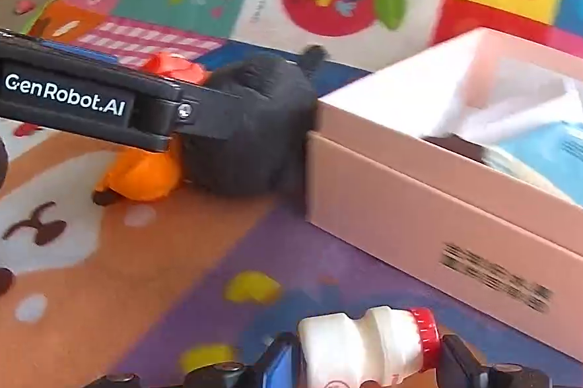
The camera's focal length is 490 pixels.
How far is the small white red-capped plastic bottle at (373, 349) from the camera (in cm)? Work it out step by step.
True span ≈ 3.5 cm
Endpoints: (303, 360), (439, 339)
Span in the image = sqrt((439 - 303)^2 + (360 - 339)^2) = 138 px
Distance from the camera = focal length * true span / span in the image = 490 * 3.5 / 138 = 12.4 cm
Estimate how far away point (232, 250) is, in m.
0.232
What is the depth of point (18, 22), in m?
0.864
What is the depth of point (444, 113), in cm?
32.4
